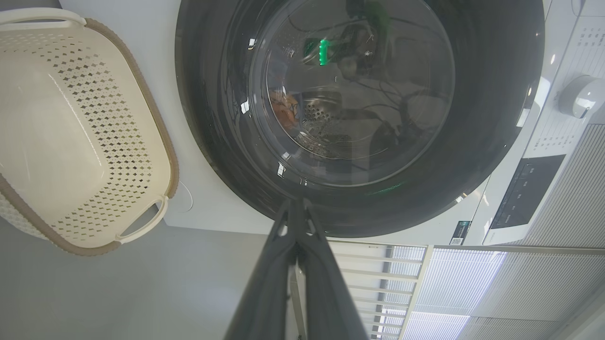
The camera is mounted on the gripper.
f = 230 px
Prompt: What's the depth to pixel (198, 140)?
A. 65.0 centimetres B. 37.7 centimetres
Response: B

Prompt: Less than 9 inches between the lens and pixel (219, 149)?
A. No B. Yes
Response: A

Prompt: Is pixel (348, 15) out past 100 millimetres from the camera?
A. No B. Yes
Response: B

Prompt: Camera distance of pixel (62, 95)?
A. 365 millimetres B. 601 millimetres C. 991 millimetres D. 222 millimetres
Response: A

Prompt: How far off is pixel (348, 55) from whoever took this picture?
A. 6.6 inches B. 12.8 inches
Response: B

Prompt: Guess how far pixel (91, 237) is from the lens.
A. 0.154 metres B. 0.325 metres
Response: B

